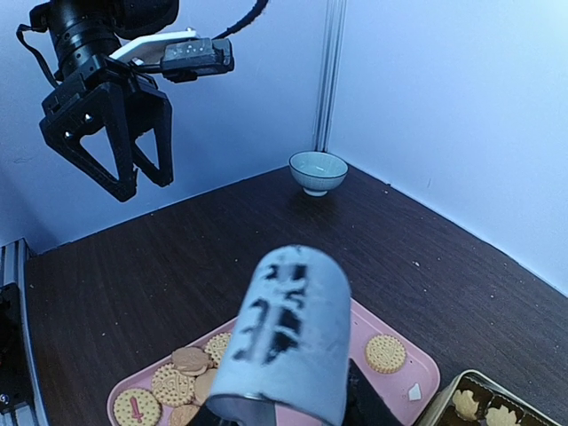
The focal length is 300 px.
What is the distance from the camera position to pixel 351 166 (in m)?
0.704

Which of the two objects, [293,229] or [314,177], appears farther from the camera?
[314,177]

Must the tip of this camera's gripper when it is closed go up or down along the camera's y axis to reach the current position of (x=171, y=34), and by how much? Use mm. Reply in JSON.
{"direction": "up", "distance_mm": 186}

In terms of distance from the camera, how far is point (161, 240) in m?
0.438

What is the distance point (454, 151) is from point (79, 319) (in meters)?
0.684

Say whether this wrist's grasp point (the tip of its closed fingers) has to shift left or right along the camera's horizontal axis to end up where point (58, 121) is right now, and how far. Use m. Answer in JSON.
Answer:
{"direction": "left", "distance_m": 0.157}

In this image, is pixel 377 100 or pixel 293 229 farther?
pixel 377 100

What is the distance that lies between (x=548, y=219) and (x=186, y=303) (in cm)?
61.3

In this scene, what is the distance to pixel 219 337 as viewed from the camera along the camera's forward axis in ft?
0.989

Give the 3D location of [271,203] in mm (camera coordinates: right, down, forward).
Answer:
(-31, -13, 545)

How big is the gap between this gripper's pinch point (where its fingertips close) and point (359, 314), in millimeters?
283

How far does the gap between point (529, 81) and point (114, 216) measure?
789 millimetres

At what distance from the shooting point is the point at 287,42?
0.577m

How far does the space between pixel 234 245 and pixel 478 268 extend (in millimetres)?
408

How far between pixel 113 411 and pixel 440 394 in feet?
1.075

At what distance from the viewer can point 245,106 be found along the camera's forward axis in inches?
23.33

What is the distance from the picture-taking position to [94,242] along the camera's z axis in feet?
1.365

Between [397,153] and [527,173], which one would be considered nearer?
[527,173]

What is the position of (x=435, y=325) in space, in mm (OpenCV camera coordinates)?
(193, 150, 344)

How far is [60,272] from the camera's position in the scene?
35.2 centimetres

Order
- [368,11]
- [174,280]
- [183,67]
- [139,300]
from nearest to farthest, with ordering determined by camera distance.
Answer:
[183,67], [139,300], [174,280], [368,11]

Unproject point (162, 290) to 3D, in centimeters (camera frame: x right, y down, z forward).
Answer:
(-16.3, 10.4, 36.1)

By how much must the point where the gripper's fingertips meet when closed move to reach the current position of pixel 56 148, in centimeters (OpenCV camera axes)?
(-16.4, -9.8, 7.2)

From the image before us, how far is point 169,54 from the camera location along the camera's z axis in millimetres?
189

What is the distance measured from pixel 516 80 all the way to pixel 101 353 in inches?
28.77

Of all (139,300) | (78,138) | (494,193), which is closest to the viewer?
(78,138)

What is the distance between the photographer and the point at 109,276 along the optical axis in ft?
1.196
